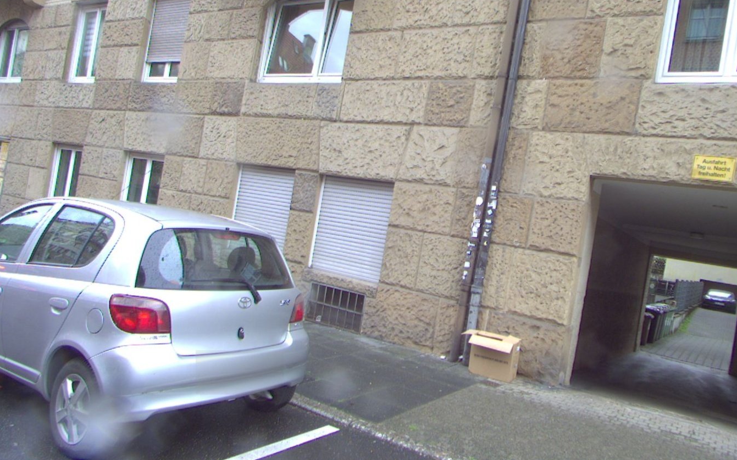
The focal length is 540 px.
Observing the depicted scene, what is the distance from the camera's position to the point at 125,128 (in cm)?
1163

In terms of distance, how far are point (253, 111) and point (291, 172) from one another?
1308 millimetres

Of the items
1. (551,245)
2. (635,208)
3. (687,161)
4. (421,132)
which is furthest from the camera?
(635,208)

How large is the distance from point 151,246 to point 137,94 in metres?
8.99

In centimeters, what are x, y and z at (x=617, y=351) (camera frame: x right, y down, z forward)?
(564, 266, 1172)

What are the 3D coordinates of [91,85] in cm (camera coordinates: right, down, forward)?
(-594, -300, 1249)

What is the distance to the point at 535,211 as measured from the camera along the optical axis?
20.7 feet

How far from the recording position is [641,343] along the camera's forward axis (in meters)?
14.5

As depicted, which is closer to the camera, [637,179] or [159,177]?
[637,179]

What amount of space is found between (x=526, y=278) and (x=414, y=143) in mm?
2391

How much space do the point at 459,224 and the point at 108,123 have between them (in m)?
8.56

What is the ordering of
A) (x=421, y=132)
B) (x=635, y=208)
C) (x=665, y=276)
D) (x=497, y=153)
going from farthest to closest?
1. (x=665, y=276)
2. (x=635, y=208)
3. (x=421, y=132)
4. (x=497, y=153)

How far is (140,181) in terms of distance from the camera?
12.2 m

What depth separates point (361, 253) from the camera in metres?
7.92

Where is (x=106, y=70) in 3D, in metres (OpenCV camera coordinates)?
(-5.51, -3.25, 12.23)

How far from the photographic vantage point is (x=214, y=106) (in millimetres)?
10007

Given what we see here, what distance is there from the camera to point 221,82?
999cm

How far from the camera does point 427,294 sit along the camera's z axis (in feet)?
23.2

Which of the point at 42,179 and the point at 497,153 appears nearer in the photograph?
the point at 497,153

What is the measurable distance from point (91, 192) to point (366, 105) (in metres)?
7.17

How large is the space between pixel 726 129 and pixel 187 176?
8.54 metres

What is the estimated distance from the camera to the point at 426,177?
7241mm

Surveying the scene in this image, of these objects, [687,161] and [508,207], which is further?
[508,207]
